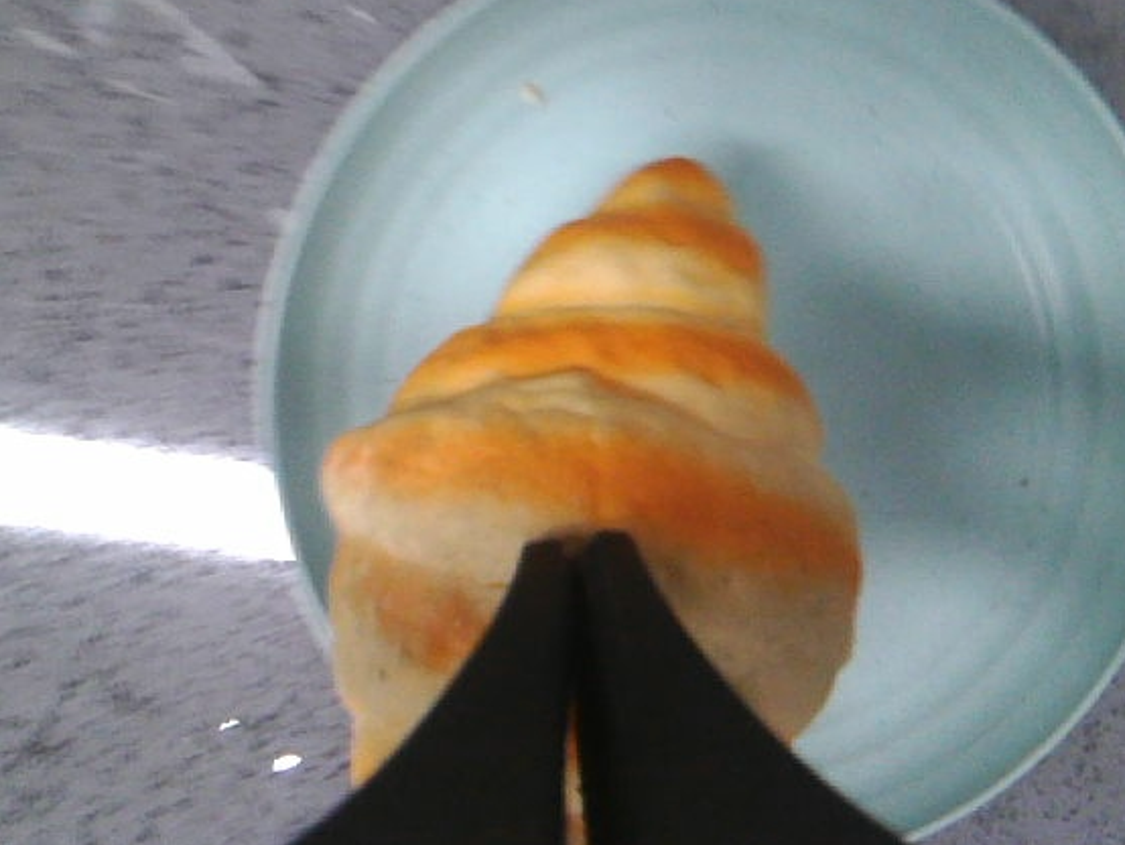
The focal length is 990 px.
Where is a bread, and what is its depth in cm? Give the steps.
Position in the image: (620, 397)
Edge pixels: (323, 489), (822, 439)
Apparent span = √((822 - 323)² + (489 - 439)²) = 501 px
Physical span ≈ 7.0 cm
Depth = focal length · physical span / apparent span = 990 · 7.0 / 501 = 13.8 cm
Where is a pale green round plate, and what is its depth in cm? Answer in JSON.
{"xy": [981, 309], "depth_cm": 23.8}
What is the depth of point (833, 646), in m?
0.132
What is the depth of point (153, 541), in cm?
22.8
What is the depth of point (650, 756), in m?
0.072
